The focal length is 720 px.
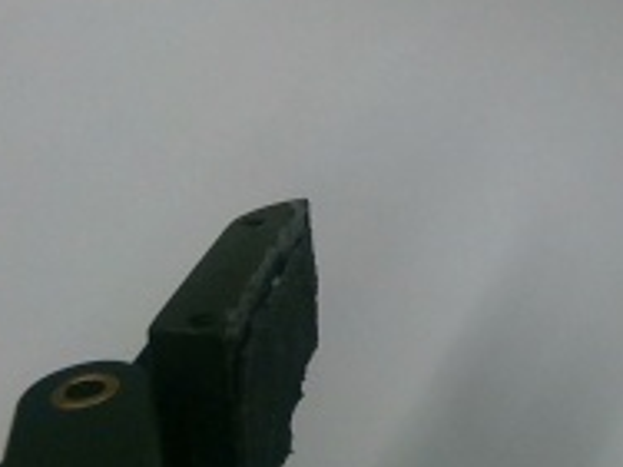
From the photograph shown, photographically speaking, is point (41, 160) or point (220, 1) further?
point (220, 1)

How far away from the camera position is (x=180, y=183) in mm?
222

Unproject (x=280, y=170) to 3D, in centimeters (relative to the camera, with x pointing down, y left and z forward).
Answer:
(-1.9, 0.8, 22.1)

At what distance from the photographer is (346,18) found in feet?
0.83

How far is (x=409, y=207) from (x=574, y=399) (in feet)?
0.23

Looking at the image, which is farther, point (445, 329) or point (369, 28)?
point (369, 28)

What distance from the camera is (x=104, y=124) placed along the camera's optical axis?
0.24 m

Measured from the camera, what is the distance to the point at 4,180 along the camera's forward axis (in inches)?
8.96

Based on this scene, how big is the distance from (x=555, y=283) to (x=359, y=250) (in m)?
0.06

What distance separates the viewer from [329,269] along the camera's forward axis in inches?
7.92

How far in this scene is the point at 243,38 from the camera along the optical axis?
0.25m

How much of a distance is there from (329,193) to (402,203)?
22 mm

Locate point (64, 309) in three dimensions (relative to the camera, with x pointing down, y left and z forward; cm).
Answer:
(2.0, 6.3, 20.3)

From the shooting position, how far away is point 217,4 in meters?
0.26

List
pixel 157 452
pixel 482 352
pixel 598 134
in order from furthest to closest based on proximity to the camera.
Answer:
pixel 598 134
pixel 482 352
pixel 157 452

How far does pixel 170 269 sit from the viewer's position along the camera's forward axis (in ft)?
0.68

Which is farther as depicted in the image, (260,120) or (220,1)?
(220,1)

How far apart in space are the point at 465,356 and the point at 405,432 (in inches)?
0.98

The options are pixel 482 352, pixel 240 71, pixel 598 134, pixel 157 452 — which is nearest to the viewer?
pixel 157 452

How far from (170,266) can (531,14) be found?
15.2 cm

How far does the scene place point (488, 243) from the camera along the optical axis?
0.20 m

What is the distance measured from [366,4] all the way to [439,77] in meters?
0.04

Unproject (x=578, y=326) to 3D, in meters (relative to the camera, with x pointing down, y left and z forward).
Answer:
(0.025, -0.071, 0.185)
